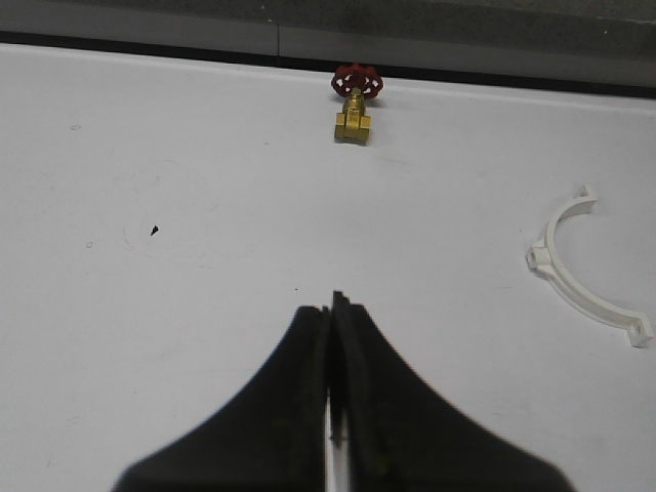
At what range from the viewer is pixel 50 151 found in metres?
0.47

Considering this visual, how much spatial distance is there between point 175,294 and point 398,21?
340 mm

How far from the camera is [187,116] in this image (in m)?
0.51

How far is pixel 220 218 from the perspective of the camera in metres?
0.44

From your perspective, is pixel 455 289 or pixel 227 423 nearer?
pixel 227 423

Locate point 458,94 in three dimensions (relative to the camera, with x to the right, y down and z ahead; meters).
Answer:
(0.143, -0.141, 0.555)

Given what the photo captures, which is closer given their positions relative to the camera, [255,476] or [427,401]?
[255,476]

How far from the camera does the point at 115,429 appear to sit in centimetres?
33.2

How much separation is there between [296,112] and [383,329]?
251mm

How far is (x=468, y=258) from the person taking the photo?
431mm

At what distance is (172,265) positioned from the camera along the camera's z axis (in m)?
0.41

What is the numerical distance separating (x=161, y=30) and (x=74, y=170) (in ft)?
0.60

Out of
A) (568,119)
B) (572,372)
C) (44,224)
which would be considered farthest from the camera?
(568,119)

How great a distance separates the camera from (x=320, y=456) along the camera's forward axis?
6.4 centimetres

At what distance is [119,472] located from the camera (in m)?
0.32

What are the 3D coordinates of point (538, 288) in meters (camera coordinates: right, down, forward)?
(0.174, 0.054, 0.418)

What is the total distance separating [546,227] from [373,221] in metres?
0.15

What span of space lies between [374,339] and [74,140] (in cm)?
46.3

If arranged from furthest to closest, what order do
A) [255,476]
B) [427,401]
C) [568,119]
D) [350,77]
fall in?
[568,119]
[350,77]
[427,401]
[255,476]

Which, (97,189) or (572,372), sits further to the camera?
(97,189)

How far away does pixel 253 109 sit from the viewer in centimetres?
52.1

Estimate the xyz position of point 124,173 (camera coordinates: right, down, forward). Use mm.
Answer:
(-186, -45, 460)
